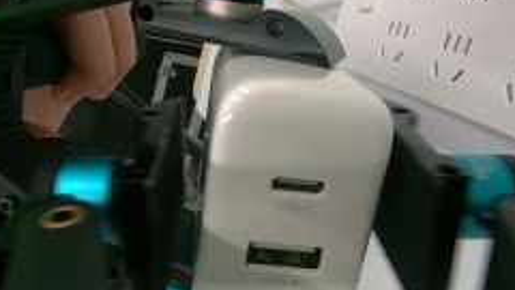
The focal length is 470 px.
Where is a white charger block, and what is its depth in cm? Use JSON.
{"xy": [301, 125], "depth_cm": 5.8}
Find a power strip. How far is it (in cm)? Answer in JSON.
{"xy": [511, 22], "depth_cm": 19.5}
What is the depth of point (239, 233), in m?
0.06
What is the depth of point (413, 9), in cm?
24.9
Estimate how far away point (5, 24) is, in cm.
9.5
